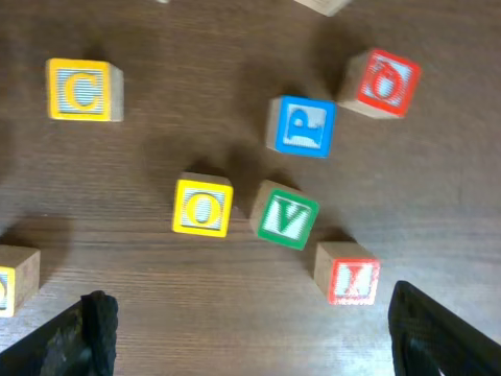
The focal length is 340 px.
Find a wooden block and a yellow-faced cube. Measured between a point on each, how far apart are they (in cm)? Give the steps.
Wooden block: at (347, 273), depth ≈ 20.6 cm
Yellow-faced cube: at (203, 207), depth ≈ 19.0 cm
Gap across the image ≈ 9.5 cm
Depth gap = 20.6 − 19.0 = 1.6 cm
Straight-line distance = √(gap across the image² + depth gap²) = √(9.5² + 1.6²) = 9.6 cm
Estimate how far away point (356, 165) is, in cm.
22.6
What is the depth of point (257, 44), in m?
0.206
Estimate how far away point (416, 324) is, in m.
0.076
